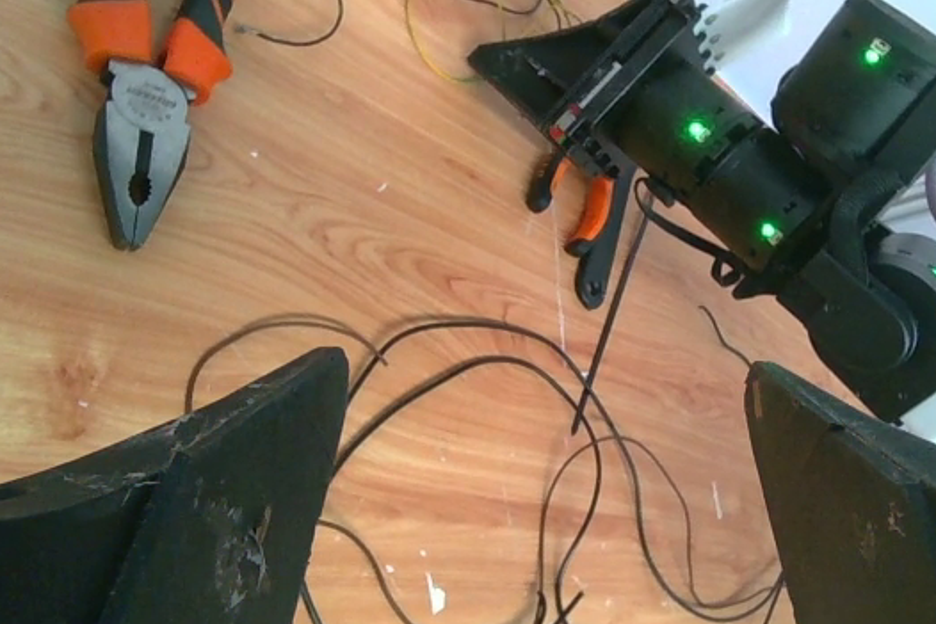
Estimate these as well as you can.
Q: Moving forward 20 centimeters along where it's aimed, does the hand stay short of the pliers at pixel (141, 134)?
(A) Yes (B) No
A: B
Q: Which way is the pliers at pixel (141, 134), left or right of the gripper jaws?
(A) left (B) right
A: A
